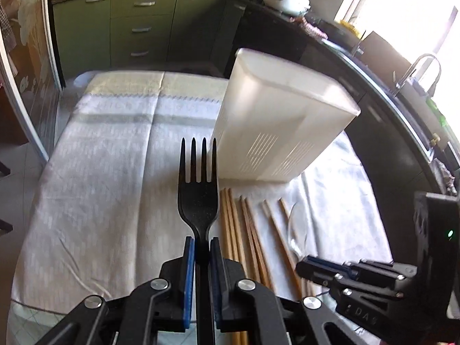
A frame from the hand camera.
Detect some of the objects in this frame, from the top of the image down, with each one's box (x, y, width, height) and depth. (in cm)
1. white plastic container: [213, 48, 147, 134], 18.2 cm
2. wooden chopstick: [244, 198, 31, 94], 23.4 cm

